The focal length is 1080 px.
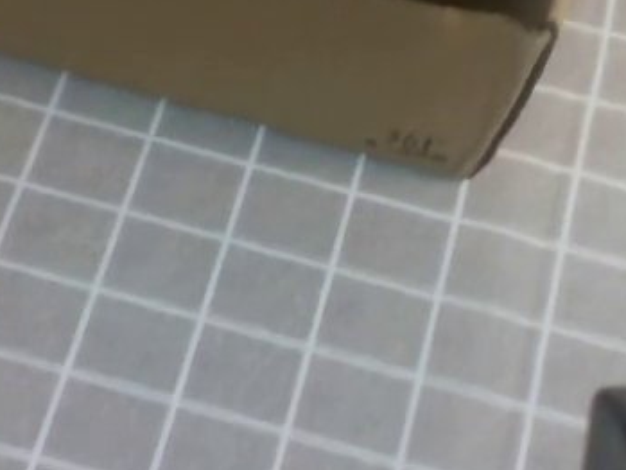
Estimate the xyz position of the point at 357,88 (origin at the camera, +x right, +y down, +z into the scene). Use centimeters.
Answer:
(1.8, -6.0, 44.9)

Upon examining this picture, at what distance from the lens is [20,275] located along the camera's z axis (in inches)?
18.53

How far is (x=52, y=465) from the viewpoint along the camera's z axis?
1.440 ft

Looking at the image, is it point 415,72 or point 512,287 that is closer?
point 415,72

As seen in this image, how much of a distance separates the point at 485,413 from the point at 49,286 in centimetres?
19.7

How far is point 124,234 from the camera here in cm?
48.3

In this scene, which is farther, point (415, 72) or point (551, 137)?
point (551, 137)

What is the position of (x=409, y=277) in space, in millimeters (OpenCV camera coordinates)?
(43, 19, 486)

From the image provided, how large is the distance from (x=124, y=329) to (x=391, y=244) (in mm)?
126

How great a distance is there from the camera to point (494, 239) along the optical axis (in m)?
0.497

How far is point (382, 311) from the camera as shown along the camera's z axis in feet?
1.571

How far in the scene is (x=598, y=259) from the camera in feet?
1.633

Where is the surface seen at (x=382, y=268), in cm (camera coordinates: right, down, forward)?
(3.1, 1.5, 48.7)

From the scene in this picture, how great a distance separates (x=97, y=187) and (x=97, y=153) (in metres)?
0.018

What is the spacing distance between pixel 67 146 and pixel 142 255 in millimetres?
66

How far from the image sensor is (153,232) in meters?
0.484

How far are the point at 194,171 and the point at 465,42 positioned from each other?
0.153m

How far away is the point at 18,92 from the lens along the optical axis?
1.662ft

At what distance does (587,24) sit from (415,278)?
165 millimetres

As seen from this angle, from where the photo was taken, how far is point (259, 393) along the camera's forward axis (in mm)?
459
